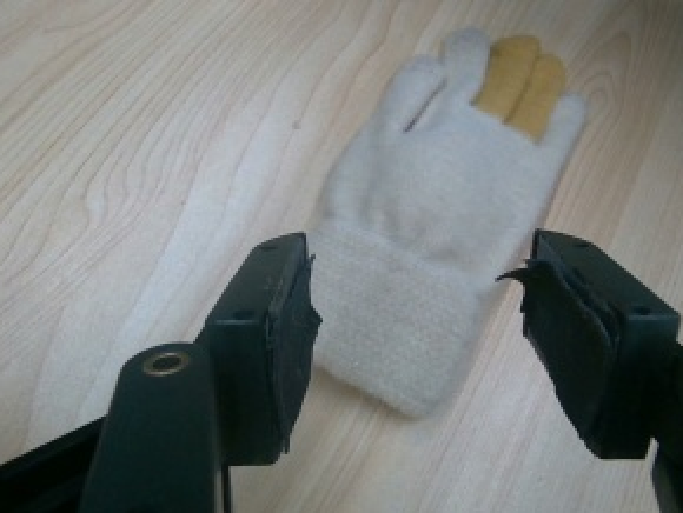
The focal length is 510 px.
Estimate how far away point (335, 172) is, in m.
0.217
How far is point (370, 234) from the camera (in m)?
0.196
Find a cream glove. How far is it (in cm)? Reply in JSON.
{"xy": [443, 177], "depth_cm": 20.3}
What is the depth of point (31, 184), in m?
0.203
